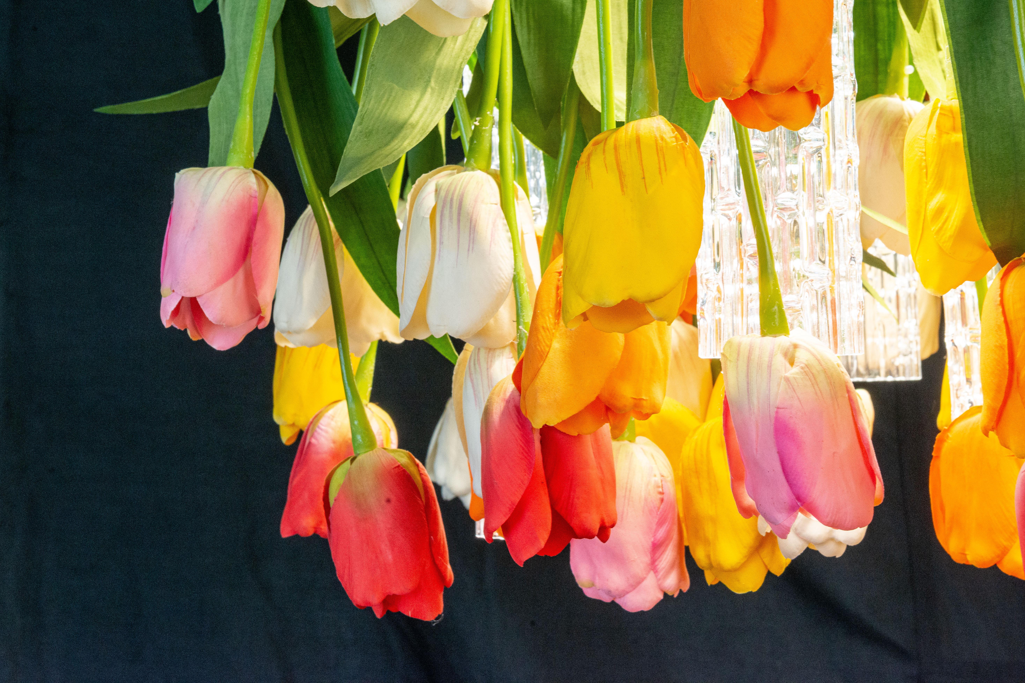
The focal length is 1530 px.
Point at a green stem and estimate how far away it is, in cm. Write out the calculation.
Location: (328, 249)
Edge pixels: (275, 30), (367, 449)
Size in the image = sqrt((367 - 275)**2 + (449 - 30)**2) = 429 px
True size ~ 13.7 cm
Distance from the camera = focal length * true size / size in the image = 1530 * 13.7 / 429 = 48.9 cm
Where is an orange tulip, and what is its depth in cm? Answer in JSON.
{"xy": [758, 14], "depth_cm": 38.2}
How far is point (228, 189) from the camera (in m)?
0.45
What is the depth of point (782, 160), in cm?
50.8
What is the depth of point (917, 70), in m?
0.55
